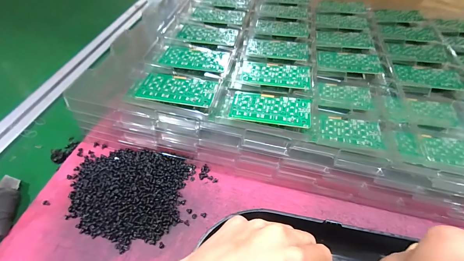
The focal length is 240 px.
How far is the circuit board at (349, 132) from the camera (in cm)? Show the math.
Endpoints: (316, 125), (381, 136)
Physical size ≈ 8.2 cm
Apparent size = √((381 − 316)² + (136 − 125)²) = 66 px
Depth = focal length × physical size / apparent size = 240 × 8.2 / 66 = 29.8 cm
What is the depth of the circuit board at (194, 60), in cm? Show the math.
Endpoints: (161, 55), (228, 63)
Physical size ≈ 9.6 cm
Apparent size = √((228 − 161)² + (63 − 55)²) = 67 px
Depth = focal length × physical size / apparent size = 240 × 9.6 / 67 = 34.4 cm
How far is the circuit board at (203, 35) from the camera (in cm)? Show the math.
Endpoints: (178, 32), (236, 38)
Physical size ≈ 9.5 cm
Apparent size = √((236 − 178)² + (38 − 32)²) = 58 px
Depth = focal length × physical size / apparent size = 240 × 9.5 / 58 = 39.3 cm
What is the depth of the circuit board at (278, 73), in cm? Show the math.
Endpoints: (238, 71), (310, 78)
Physical size ≈ 10.2 cm
Apparent size = √((310 − 238)² + (78 − 71)²) = 72 px
Depth = focal length × physical size / apparent size = 240 × 10.2 / 72 = 34.0 cm
